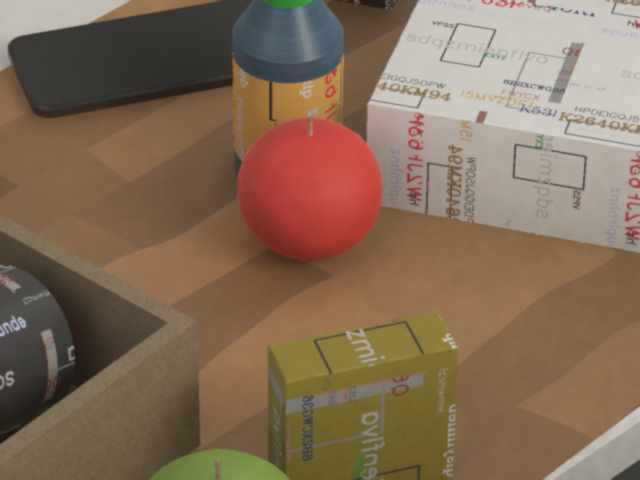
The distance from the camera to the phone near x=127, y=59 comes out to 1.62 metres.
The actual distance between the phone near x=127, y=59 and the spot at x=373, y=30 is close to 0.14 metres.
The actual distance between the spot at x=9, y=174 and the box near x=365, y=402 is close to 0.32 metres.
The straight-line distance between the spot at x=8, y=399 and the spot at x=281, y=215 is 0.19 metres.
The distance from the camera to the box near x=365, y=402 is 1.31 metres.
